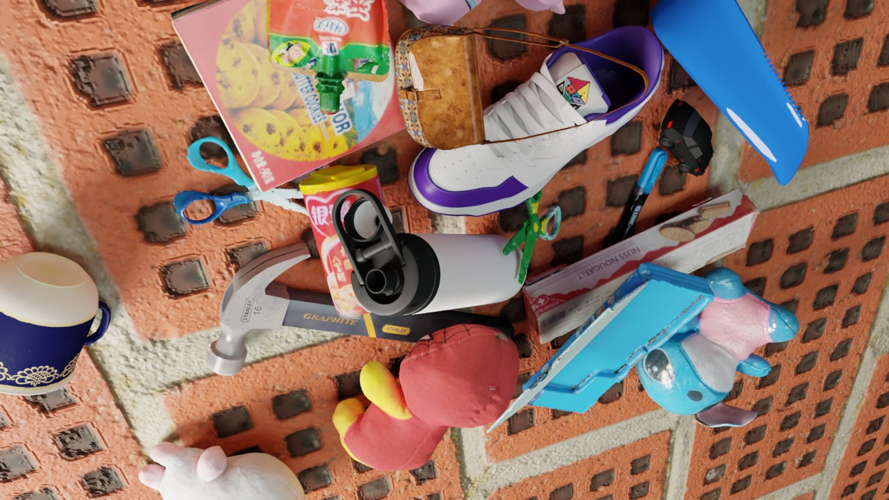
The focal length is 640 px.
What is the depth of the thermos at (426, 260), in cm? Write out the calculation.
Opposite edges: (333, 221), (522, 286)
Actual size across the line of sight ≈ 17.5 cm
Size in the image = √((522 − 333)² + (286 − 221)²) = 200 px
Distance from the camera = focal length × actual size / size in the image = 640 × 17.5 / 200 = 56.0 cm
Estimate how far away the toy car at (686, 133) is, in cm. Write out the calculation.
Opposite edges: (686, 101), (686, 172)
Actual size across the line of sight ≈ 7.3 cm
Size in the image = 172 − 101 = 71 px
Distance from the camera = focal length × actual size / size in the image = 640 × 7.3 / 71 = 65.8 cm
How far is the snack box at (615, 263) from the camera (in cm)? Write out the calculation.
Opposite edges: (528, 320), (758, 211)
Actual size across the line of sight ≈ 28.5 cm
Size in the image = √((758 − 528)² + (320 − 211)²) = 255 px
Distance from the camera = focal length × actual size / size in the image = 640 × 28.5 / 255 = 71.5 cm
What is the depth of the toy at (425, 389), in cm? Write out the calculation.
Opposite edges: (339, 438), (519, 356)
Actual size across the line of sight ≈ 20.1 cm
Size in the image = √((519 − 339)² + (438 − 356)²) = 198 px
Distance from the camera = focal length × actual size / size in the image = 640 × 20.1 / 198 = 65.0 cm
